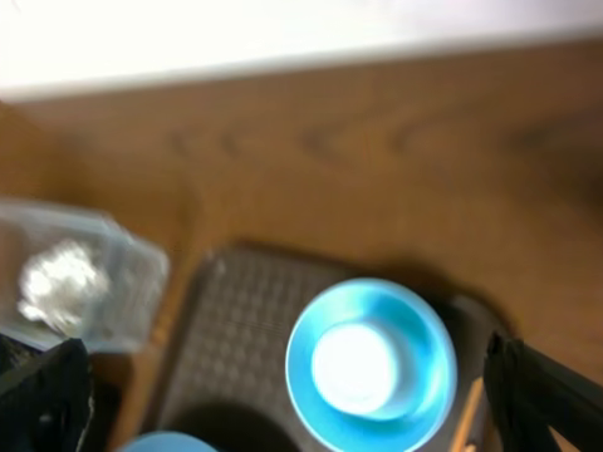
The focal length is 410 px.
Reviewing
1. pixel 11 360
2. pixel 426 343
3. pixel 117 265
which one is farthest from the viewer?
pixel 11 360

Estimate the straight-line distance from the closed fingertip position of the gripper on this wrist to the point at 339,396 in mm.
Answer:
179

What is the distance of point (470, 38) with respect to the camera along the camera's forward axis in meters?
0.393

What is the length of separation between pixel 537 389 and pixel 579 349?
266 mm

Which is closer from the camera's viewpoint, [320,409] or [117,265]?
[320,409]

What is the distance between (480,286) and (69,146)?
610 mm

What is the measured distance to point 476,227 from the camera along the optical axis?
13.40 inches

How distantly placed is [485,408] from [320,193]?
330mm

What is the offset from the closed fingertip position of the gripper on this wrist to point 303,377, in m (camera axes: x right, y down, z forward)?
(0.007, 0.080, 0.215)

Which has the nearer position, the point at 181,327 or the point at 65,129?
the point at 181,327

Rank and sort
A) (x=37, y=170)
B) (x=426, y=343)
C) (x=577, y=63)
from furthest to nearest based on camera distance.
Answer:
(x=37, y=170)
(x=577, y=63)
(x=426, y=343)

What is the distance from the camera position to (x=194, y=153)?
502mm

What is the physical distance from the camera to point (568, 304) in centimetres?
29.9

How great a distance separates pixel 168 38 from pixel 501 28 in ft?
1.198

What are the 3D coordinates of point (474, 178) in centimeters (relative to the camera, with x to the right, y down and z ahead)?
(14.6, -4.0, 35.4)

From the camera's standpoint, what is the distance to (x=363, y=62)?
0.440 m

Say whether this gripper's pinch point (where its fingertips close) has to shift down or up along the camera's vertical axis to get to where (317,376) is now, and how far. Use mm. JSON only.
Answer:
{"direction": "down", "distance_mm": 64}

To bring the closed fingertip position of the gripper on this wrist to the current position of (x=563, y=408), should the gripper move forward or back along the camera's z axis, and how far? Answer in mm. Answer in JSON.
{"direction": "back", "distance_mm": 27}

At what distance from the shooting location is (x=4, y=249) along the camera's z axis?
562 mm

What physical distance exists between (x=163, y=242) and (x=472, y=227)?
33.0 centimetres

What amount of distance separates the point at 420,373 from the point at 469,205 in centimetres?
15.0

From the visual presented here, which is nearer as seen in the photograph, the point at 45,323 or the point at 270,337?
the point at 270,337

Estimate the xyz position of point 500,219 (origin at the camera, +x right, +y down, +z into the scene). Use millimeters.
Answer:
(160, -6, 336)

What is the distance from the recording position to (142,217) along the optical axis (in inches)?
19.72

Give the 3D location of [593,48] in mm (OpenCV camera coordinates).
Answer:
(242, -148, 349)

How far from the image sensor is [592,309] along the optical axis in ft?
0.958

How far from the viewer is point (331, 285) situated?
1.220ft
